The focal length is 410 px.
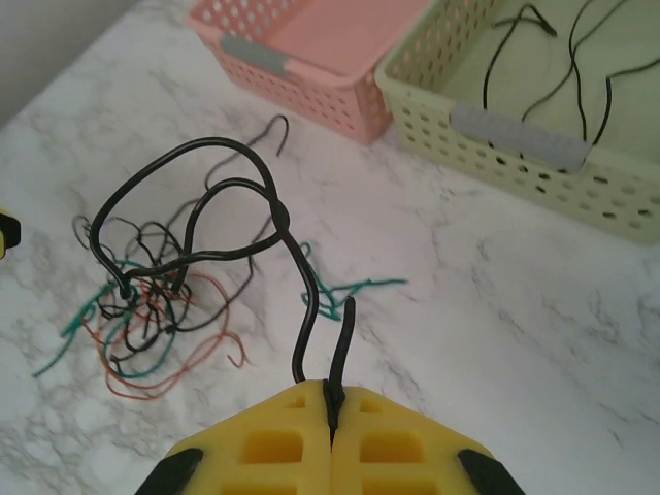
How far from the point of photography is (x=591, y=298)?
0.260 metres

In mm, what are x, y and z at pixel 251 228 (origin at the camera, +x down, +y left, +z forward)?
(-19, 69, 353)

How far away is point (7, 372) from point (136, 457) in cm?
16.0

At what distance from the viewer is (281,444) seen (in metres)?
0.072

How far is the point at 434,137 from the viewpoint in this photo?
0.979 feet

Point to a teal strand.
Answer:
(361, 286)

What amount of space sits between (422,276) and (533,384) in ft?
0.321

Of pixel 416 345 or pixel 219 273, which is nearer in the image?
pixel 416 345

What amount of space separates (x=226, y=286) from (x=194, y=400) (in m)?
0.090

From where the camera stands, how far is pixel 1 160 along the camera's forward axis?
494mm

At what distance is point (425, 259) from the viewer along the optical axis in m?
0.300

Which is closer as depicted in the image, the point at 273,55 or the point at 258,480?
the point at 258,480

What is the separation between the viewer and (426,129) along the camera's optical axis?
0.969 ft

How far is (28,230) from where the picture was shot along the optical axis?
42.6 centimetres

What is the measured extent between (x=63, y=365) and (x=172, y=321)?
0.346 feet

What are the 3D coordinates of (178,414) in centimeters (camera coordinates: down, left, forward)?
(11.9, 11.0, 29.6)

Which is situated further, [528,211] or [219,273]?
[219,273]

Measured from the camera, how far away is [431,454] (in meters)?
0.063
